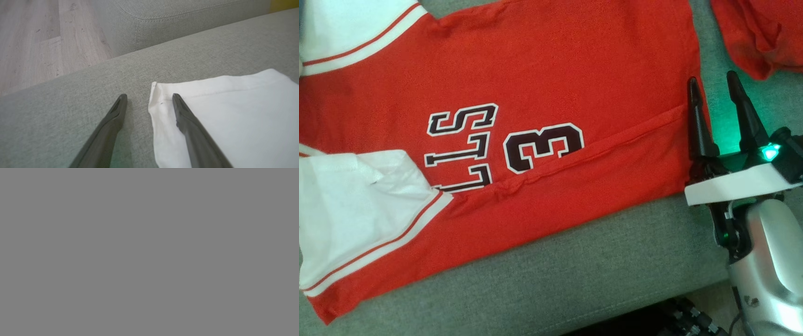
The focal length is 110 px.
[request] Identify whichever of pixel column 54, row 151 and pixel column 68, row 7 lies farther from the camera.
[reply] Pixel column 68, row 7.
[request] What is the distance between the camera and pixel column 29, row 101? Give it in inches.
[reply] 4.2 inches.
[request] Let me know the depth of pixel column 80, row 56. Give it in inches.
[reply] 24.4 inches.
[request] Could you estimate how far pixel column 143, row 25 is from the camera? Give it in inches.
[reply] 9.8 inches.
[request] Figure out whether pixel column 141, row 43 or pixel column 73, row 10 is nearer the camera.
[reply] Pixel column 141, row 43.
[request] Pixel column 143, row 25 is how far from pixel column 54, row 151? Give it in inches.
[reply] 10.1 inches.
